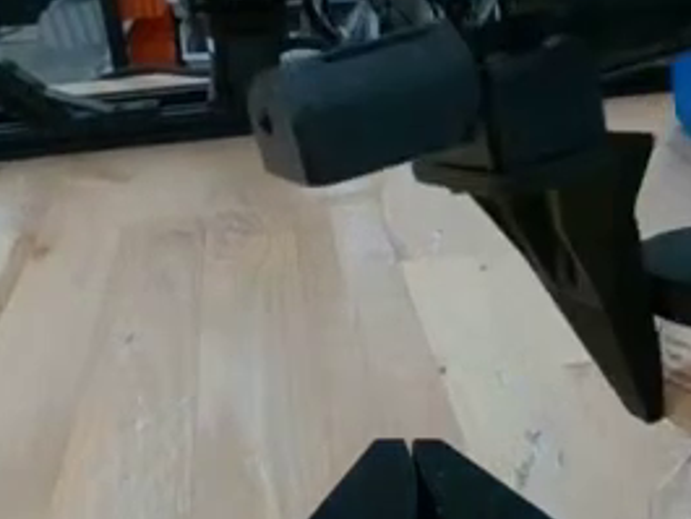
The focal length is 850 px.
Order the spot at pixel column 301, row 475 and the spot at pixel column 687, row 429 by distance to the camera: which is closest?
The spot at pixel column 687, row 429.

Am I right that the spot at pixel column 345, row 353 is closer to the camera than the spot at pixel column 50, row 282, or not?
Yes.

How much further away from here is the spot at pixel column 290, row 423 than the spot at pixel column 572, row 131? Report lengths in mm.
About 143 millimeters.

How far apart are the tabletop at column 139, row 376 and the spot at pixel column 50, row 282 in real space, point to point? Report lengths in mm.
About 107 millimeters.

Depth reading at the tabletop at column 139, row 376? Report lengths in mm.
About 340 millimeters.

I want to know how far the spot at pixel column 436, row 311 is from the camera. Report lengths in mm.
About 372 millimeters.

